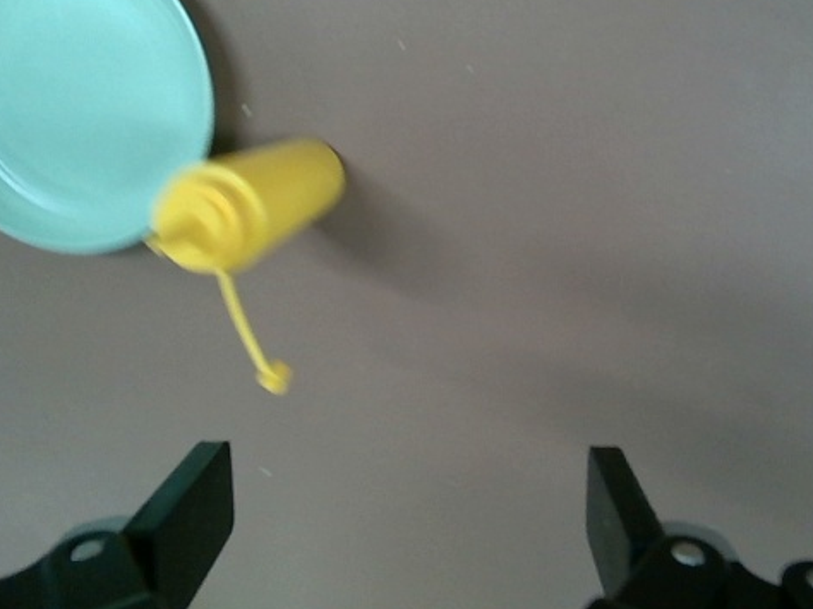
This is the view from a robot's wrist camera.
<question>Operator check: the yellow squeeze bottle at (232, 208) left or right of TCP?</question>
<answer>left</answer>
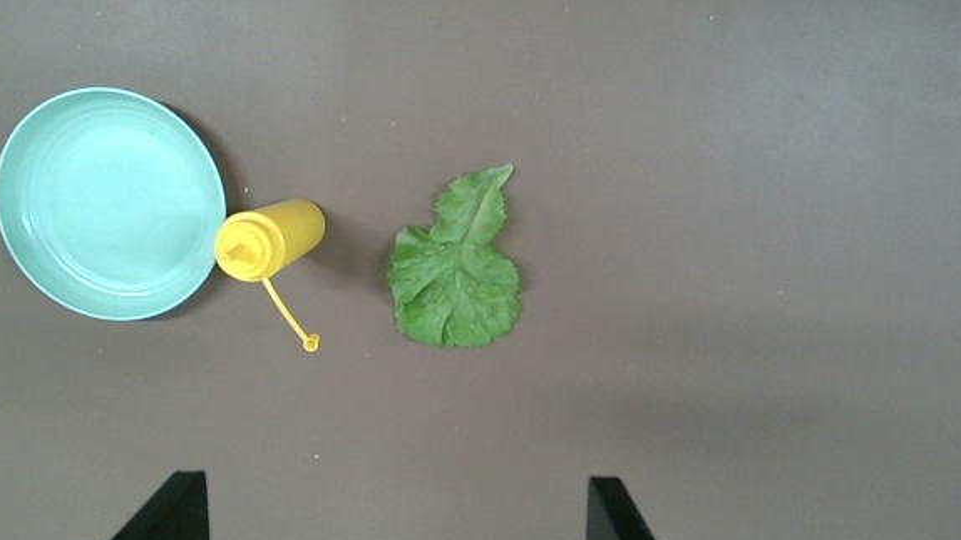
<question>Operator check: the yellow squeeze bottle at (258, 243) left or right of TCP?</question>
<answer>left</answer>
